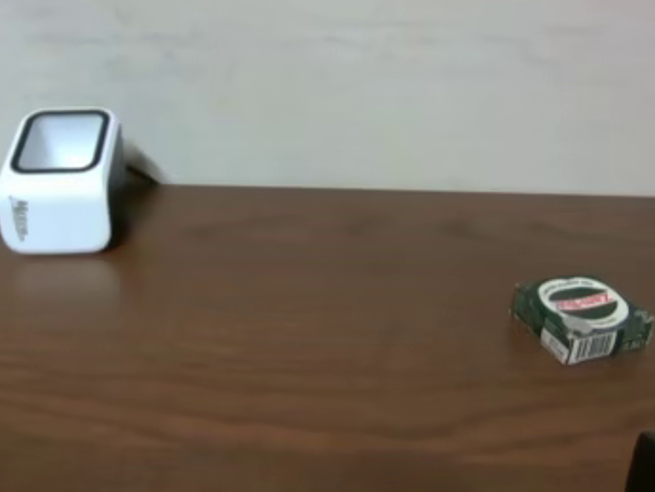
Give me the width of the small green box at (587, 323), please. I need it in mm. Roughly is fine.
=> 66 mm.
distance from camera to the small green box at (587, 323) in mm? Roughly is fine.
=> 376 mm.
